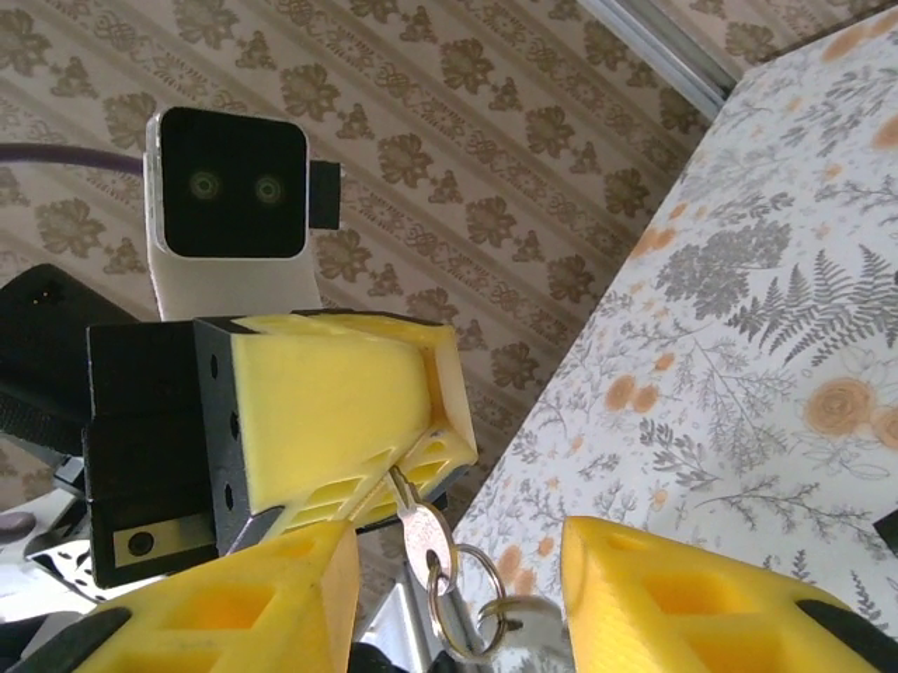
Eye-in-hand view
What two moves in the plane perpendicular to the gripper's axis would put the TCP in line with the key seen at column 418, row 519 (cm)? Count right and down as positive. (-1.0, 3.0)
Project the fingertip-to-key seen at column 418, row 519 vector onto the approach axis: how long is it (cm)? 3.7
